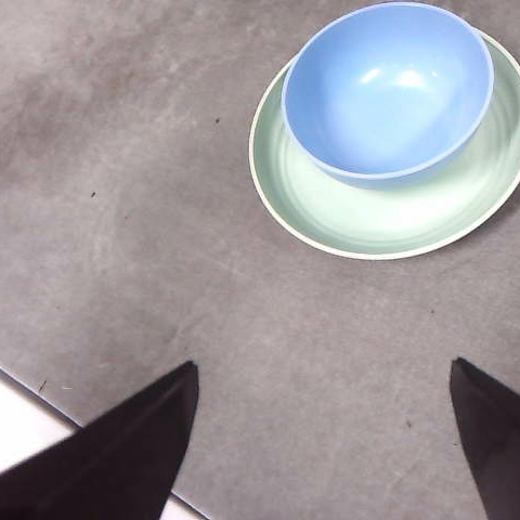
alignment move for the bowl at (386,88)?
1. 5 cm to the right and 6 cm up 2. 5 cm to the left and 6 cm down 3. 5 cm to the left and 6 cm up 4. 5 cm to the right and 6 cm down
1
Estimate the straight-line distance from the gripper tips to the plate at (402,217).
1. 23 cm 2. 12 cm 3. 45 cm 4. 6 cm
1
By how much should the gripper move forward to bring its tips level with the bowl at (386,88)?
1. 17 cm 2. 31 cm
2
